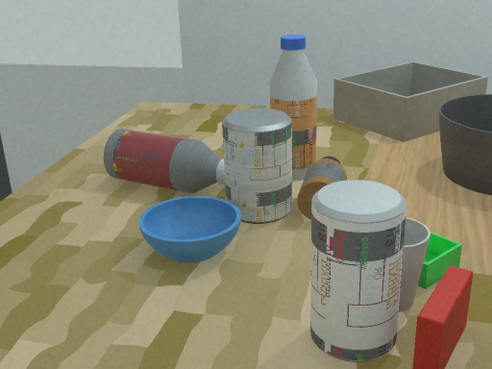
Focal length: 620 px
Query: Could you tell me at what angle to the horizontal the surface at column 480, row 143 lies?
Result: 84°
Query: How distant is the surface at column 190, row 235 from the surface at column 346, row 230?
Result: 263 millimeters
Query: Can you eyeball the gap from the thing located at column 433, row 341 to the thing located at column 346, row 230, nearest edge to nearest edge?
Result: 21 millimeters
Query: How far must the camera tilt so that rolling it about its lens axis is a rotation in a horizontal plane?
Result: 67°
